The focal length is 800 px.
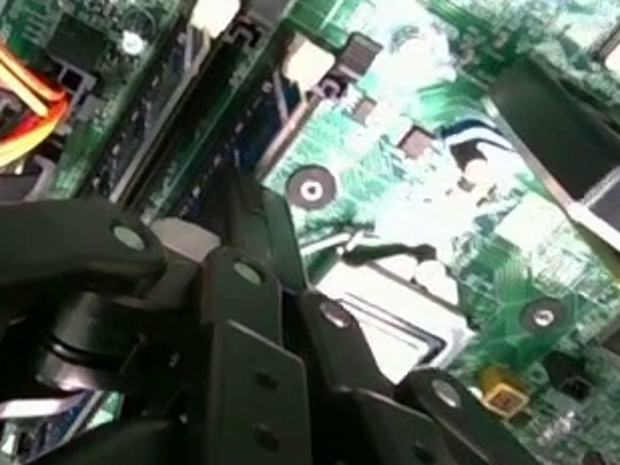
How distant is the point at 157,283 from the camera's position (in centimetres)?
11.6

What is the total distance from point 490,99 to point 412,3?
0.03 metres

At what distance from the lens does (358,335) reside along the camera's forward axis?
0.13 metres

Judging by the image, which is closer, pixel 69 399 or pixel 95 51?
pixel 69 399

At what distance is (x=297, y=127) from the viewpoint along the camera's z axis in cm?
17.4

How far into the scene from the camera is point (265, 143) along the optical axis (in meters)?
0.15

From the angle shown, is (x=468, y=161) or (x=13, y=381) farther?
(x=468, y=161)

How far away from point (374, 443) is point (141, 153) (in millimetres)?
90

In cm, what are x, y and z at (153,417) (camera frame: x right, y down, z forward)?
(-1.8, 2.1, 8.7)

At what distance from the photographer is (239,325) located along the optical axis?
0.10m

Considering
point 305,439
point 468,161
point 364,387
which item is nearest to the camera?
point 305,439

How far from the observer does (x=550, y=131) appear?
0.443ft

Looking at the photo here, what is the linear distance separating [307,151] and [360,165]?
1.3cm

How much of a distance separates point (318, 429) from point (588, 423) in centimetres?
16.6

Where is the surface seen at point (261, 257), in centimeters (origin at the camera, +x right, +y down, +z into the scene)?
(-0.9, 0.4, 13.8)

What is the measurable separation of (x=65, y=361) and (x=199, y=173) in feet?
0.27

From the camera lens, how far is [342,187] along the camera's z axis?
19.4 cm

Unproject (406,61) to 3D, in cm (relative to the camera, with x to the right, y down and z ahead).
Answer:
(2.0, -3.7, 17.9)

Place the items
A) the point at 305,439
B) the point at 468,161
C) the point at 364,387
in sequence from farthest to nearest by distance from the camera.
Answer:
the point at 468,161
the point at 364,387
the point at 305,439

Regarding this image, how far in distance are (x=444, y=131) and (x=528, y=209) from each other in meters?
0.04

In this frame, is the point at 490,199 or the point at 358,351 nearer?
the point at 358,351

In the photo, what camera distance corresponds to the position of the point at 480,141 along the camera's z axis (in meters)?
0.18

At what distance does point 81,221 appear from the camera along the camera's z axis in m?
0.11
